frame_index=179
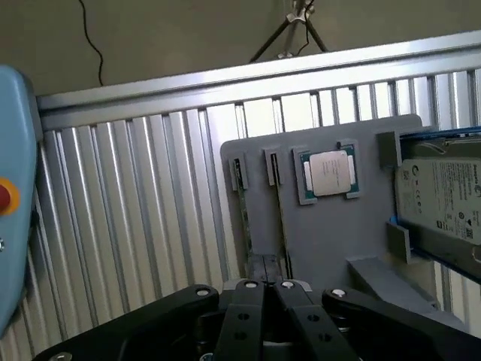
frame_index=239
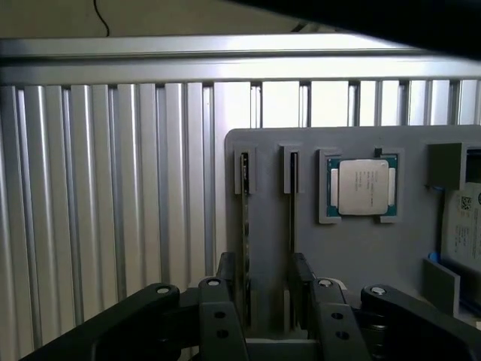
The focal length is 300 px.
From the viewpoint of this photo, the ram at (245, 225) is 23.2 centimetres away.
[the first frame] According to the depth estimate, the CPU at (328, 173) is 29.3 centimetres from the camera.
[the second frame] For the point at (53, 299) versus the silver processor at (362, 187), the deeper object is the point at (53, 299).
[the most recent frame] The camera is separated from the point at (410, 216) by 23.8 centimetres.
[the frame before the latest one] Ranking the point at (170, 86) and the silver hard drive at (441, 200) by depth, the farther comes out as the point at (170, 86).
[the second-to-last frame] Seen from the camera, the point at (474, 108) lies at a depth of 30.7 centimetres.
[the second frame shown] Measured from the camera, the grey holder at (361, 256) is 24.2 centimetres away.
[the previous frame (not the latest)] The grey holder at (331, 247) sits 31.4 centimetres from the camera.
